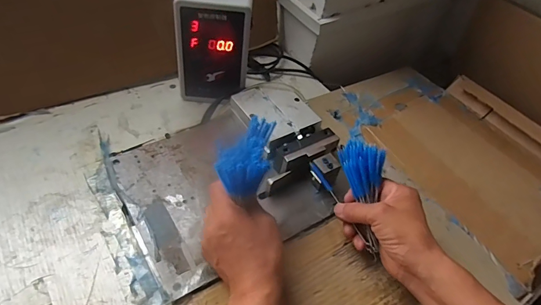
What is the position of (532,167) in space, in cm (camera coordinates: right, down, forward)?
(43.6, 2.4, 64.5)

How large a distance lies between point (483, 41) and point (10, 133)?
0.871 m

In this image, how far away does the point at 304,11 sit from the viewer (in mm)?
672

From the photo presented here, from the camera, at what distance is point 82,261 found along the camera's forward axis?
423 millimetres

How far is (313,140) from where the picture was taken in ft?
1.755

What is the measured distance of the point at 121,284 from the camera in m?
0.413

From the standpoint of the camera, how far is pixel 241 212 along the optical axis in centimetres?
38.9

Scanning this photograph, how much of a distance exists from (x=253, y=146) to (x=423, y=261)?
0.209 meters

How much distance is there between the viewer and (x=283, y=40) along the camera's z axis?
30.80 inches

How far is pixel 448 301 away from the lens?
37.8 cm

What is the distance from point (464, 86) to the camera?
28.46 inches

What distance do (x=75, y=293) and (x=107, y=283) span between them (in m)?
0.032

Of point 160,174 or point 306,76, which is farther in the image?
point 306,76

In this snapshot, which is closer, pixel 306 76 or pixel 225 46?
pixel 225 46

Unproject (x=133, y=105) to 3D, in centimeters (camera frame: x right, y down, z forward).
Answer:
(-23.0, -7.9, 61.4)

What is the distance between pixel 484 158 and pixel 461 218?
0.518 feet

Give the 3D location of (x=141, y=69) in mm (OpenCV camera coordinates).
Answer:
(-225, -145, 635)

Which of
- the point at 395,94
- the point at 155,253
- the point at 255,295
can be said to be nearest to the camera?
the point at 255,295

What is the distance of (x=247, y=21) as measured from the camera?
526 mm

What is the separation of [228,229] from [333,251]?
6.28 inches

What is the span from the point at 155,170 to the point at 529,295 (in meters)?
0.493

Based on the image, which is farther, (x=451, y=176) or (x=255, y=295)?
(x=451, y=176)

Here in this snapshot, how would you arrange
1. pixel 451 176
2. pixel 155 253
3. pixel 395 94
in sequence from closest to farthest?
1. pixel 155 253
2. pixel 451 176
3. pixel 395 94
